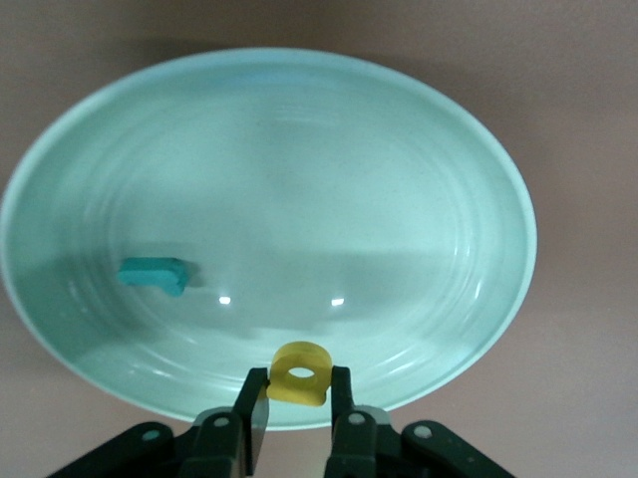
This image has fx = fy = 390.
1. Is the green plate at (x=449, y=169) or is the spot at (x=460, y=244) the farther one from the camera? Reply in plain English.
When the green plate at (x=449, y=169) and the spot at (x=460, y=244) are compared by camera distance, the farther is the spot at (x=460, y=244).
2. From where the camera sits, does the spot at (x=92, y=19) lie nearer than the spot at (x=106, y=419)? (Y/N)
Y
3. What depth would a depth sensor at the camera report for the spot at (x=44, y=191)? Reply in plain English.
The spot at (x=44, y=191) appears at a camera distance of 4.7in.
